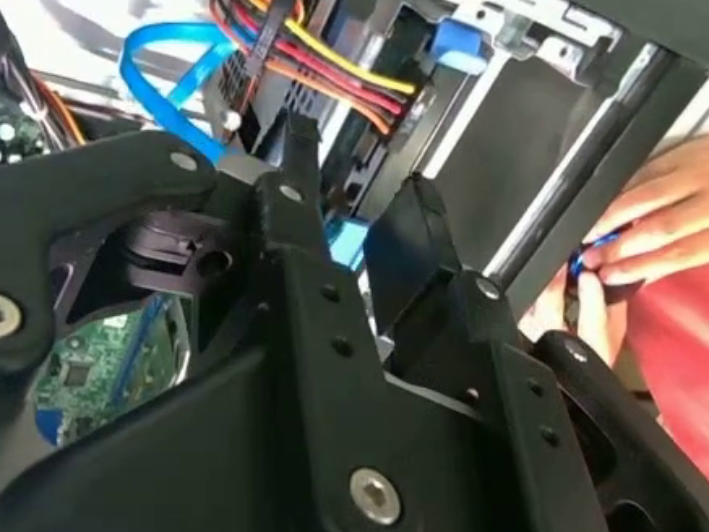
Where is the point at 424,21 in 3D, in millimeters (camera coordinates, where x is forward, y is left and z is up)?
(192, -21, 74)

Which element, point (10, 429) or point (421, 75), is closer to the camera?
point (10, 429)

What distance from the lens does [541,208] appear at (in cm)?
23.7

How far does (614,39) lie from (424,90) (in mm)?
62

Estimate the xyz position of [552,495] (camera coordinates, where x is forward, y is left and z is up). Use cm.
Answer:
(7.7, -2.2, -2.6)

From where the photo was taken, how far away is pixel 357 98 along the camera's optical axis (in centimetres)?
19.2

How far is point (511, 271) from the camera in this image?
24.8 cm

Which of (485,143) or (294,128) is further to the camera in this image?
(485,143)

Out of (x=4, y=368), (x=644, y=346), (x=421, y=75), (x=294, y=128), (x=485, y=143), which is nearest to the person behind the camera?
(x=4, y=368)

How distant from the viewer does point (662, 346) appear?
0.709 m

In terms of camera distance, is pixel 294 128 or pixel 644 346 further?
pixel 644 346

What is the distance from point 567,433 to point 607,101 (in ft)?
0.508

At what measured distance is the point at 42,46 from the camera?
295mm

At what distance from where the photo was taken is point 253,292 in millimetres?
96

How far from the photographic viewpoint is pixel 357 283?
9.6 cm

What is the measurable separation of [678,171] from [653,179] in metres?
0.018

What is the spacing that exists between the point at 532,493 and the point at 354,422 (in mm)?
22

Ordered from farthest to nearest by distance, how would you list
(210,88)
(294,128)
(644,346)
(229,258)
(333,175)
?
(644,346) > (210,88) > (333,175) > (294,128) > (229,258)

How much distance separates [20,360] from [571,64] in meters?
0.195

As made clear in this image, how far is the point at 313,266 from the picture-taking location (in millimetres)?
94

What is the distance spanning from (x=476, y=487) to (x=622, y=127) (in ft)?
0.558

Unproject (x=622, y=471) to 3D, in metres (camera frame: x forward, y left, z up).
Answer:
(0.104, -0.041, -0.031)

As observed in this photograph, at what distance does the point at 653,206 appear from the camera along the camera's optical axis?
477 millimetres
